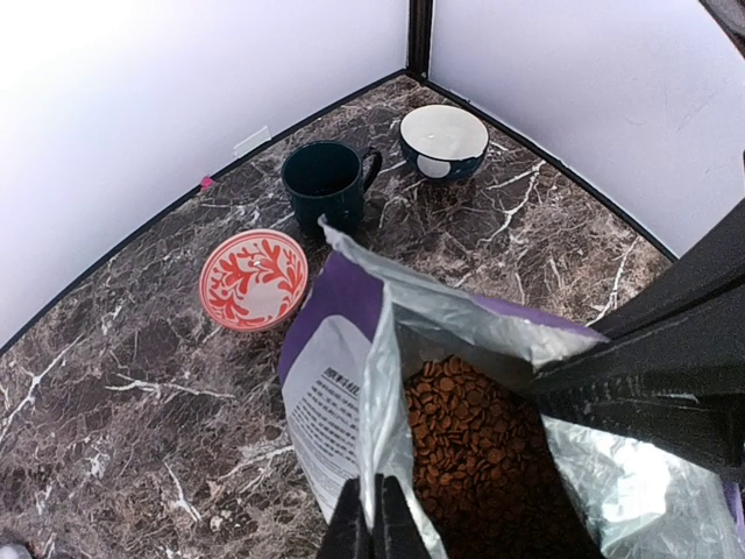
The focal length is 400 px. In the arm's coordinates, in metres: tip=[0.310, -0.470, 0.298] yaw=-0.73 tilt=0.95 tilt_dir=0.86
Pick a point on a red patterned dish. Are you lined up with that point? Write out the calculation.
Red patterned dish: pixel (254, 274)
Going straight down, the gripper lands at: (381, 494)
Offset right in the picture ≈ -0.132 m
Offset up in the picture ≈ 0.229 m
Picture right, in the arm's axes = (cos(yaw), sin(yaw)) = (cos(-0.73), sin(-0.73)) = (0.745, -0.667)
Picture up, in the arm's axes = (-sin(yaw), cos(yaw)) = (0.667, 0.745)
Move = offset right × picture right + offset up × picture up = -0.132 × (0.745, -0.667) + 0.229 × (0.667, 0.745) = (0.054, 0.259) m
Target = tip + move = (0.310, -0.470) + (0.054, 0.259) = (0.364, -0.211) m
Distance to move = √(0.054² + 0.259²) = 0.265 m
Lined up (within 0.02 m)? 0.265 ≥ 0.02, so no
